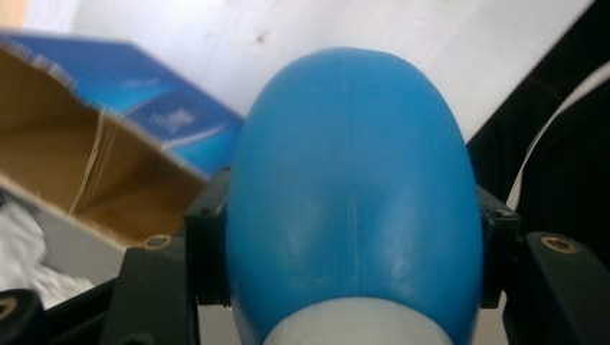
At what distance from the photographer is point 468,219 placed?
0.069 metres

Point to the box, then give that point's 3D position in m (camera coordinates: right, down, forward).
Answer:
(108, 160), at (-0.173, -0.011, 0.273)

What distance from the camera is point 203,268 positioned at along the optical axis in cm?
7.7

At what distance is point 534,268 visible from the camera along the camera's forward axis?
6.5 centimetres

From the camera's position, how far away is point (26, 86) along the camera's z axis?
0.866 ft

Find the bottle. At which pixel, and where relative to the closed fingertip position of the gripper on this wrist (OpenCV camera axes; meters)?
[353, 194], offset (0.001, -0.003, -0.047)

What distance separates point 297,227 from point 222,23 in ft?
1.098

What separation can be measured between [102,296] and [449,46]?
14.14 inches

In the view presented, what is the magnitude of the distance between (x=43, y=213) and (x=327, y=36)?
474mm

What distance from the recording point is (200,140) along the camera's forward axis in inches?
10.20

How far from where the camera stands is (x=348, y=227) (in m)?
0.064

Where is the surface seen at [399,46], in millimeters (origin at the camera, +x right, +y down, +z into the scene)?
(99, -134, 329)

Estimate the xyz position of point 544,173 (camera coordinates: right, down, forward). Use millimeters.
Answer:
(320, 0, 414)

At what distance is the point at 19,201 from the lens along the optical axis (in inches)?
17.75

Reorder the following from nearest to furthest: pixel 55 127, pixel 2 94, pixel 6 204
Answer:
pixel 2 94 < pixel 55 127 < pixel 6 204

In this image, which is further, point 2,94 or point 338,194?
point 2,94

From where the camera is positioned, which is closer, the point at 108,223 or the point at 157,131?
the point at 157,131

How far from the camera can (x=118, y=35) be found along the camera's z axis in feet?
1.160
